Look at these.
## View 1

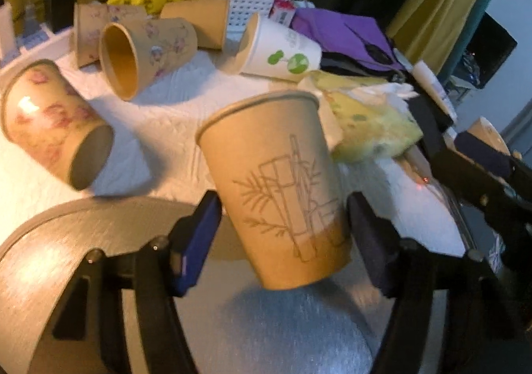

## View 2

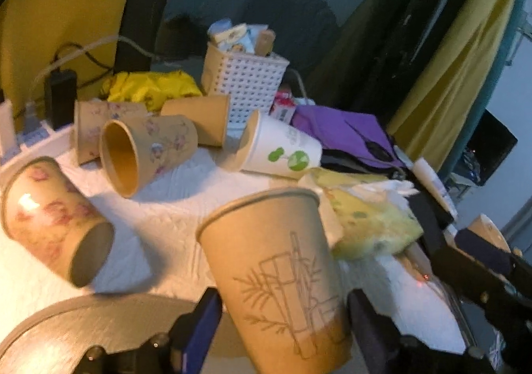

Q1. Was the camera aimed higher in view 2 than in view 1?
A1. yes

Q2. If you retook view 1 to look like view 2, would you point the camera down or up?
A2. up

